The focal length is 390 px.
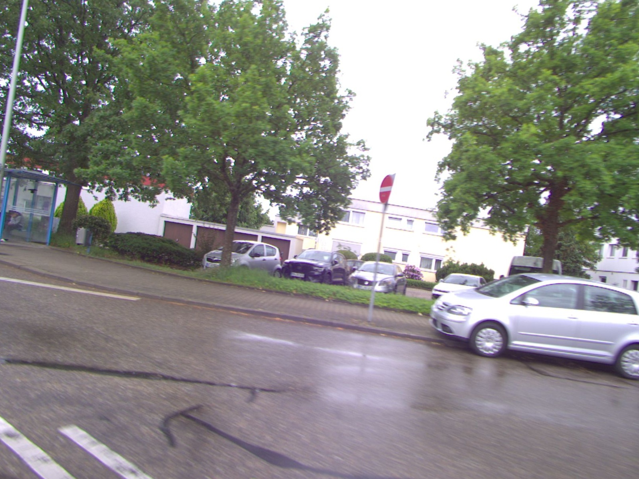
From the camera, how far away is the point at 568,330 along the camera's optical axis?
21.7 feet

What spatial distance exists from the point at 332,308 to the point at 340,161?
209 inches

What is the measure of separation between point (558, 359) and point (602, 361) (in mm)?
756

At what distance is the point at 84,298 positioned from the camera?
290 inches

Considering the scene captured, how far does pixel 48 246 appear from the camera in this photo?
1457 centimetres

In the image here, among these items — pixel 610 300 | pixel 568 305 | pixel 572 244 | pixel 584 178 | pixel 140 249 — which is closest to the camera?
pixel 568 305

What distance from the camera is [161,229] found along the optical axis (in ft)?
110

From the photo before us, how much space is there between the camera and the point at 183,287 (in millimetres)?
9562

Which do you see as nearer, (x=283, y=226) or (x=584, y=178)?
(x=584, y=178)

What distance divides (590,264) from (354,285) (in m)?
35.1

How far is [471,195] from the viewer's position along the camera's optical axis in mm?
10473

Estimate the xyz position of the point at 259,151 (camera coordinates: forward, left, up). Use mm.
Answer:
(8534, 1263, 1808)

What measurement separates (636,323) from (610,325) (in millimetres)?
484

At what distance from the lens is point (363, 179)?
12365mm

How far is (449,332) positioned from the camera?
7120mm

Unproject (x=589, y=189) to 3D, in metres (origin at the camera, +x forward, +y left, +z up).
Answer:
(9.08, -6.47, 1.15)

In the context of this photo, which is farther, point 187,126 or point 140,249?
point 140,249

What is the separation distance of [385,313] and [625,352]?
4819mm

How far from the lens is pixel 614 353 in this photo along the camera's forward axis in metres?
6.56

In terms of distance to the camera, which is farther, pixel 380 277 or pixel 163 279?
pixel 380 277

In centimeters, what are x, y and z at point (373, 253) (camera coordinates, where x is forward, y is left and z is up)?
(3006, -418, -103)

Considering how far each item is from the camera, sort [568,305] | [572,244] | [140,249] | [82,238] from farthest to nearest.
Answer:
[572,244] > [140,249] > [82,238] > [568,305]

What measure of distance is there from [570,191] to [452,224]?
138 inches
